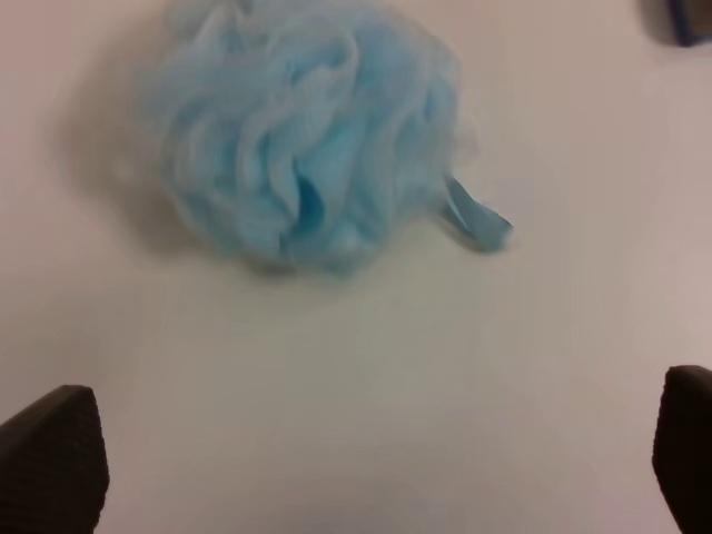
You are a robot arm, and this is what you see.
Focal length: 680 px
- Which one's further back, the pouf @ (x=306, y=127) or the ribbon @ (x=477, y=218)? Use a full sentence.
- Between the pouf @ (x=306, y=127) and the ribbon @ (x=477, y=218), the one lying at greater depth is the ribbon.
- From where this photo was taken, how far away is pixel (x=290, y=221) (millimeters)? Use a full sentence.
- The distance from the camera to pixel (x=290, y=221) is 275mm.
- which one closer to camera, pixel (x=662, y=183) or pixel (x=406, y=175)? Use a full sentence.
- Weighing pixel (x=662, y=183) against pixel (x=406, y=175) for camera distance, the nearer is pixel (x=406, y=175).
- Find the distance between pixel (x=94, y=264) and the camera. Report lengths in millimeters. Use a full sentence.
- The range from the camera to pixel (x=94, y=264) is 353mm.
